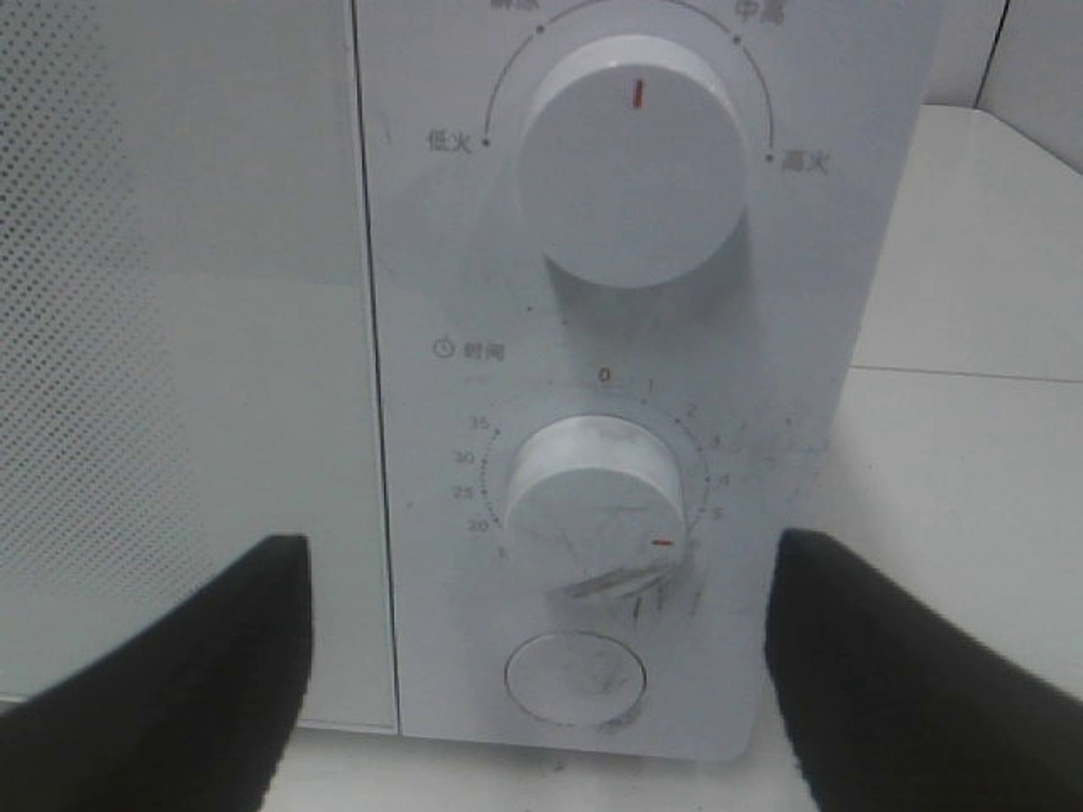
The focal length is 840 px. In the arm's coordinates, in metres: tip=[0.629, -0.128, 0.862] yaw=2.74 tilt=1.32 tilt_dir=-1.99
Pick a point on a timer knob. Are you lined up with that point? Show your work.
Timer knob: at (596, 499)
Spot straight below the gripper: below the image
Gap right in the image ~ 0.013 m
Gap up in the image ~ 0.041 m
Image right, in the arm's axes = (cos(yaw), sin(yaw)) = (cos(2.74), sin(2.74)) = (-0.920, 0.391)
Image up, in the arm's axes = (-sin(yaw), cos(yaw)) = (-0.391, -0.920)
Move = gap right * image right + gap up * image up = 0.013 * (-0.920, 0.391) + 0.041 * (-0.391, -0.920) = (-0.028, -0.033) m
New position = tip + move = (0.629, -0.128) + (-0.028, -0.033) = (0.601, -0.161) m
Length of the move = sqrt((-0.028)**2 + (-0.033)**2) = 0.043 m
Lined up (within 0.02 m)? 0.043 >= 0.02, so no
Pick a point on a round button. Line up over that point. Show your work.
Round button: at (576, 682)
Spot straight below the gripper: below the image
Gap right in the image ~ 0.019 m
Gap up in the image ~ 0.053 m
Image right, in the arm's axes = (cos(yaw), sin(yaw)) = (cos(2.74), sin(2.74)) = (-0.920, 0.391)
Image up, in the arm's axes = (-sin(yaw), cos(yaw)) = (-0.391, -0.920)
Move = gap right * image right + gap up * image up = 0.019 * (-0.920, 0.391) + 0.053 * (-0.391, -0.920) = (-0.038, -0.041) m
New position = tip + move = (0.629, -0.128) + (-0.038, -0.041) = (0.591, -0.169) m
Length of the move = sqrt((-0.038)**2 + (-0.041)**2) = 0.056 m
Lined up already (within 0.02 m)? 0.056 >= 0.02, so no
